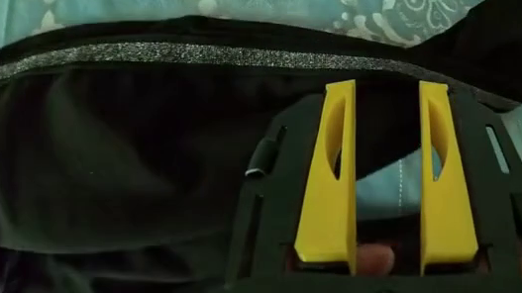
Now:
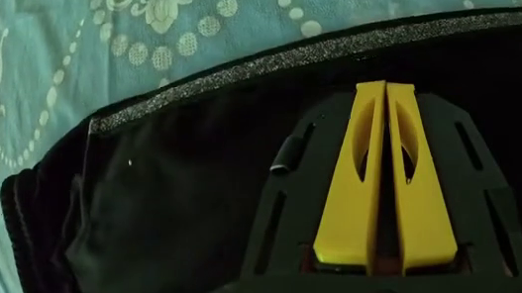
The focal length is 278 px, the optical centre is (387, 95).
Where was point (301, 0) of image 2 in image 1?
out of view
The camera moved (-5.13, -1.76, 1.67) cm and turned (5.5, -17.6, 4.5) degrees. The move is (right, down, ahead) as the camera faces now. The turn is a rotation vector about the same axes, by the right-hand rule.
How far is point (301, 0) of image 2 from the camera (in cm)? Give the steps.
In image 1: out of view, so can't triangulate
Depth ~ 18.3 cm
